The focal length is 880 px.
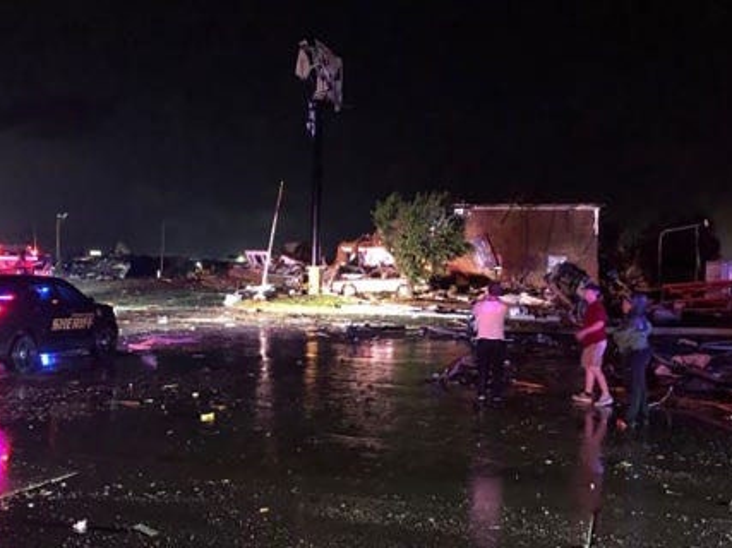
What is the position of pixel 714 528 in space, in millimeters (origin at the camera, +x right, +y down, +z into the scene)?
(2491, 1824, 6342)

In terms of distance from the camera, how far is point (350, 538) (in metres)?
5.91

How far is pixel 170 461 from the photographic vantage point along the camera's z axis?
26.7 feet

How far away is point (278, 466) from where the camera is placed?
7989 millimetres

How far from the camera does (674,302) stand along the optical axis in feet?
95.9

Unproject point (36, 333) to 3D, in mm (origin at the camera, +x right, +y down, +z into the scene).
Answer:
(-5573, 1001, 14685)

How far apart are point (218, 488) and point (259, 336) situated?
1506 cm

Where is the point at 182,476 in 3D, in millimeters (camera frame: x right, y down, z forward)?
(-1592, 1762, 7558)

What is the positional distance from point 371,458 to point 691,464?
3070 mm

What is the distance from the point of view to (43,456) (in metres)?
8.26

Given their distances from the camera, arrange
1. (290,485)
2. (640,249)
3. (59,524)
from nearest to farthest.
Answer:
(59,524) < (290,485) < (640,249)

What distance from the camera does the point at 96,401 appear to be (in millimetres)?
11472

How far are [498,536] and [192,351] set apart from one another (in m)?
12.8

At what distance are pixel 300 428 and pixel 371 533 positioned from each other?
3.84m

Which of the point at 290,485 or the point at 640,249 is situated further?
the point at 640,249

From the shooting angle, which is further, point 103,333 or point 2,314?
point 103,333

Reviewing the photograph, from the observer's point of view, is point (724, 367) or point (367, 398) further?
point (724, 367)

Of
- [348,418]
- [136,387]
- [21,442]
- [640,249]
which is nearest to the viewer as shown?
[21,442]

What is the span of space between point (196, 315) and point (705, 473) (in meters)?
22.7

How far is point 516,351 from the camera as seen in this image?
19.3 meters

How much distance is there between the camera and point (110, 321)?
17231mm

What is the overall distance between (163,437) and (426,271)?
30682 millimetres

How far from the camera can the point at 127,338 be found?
68.7 feet
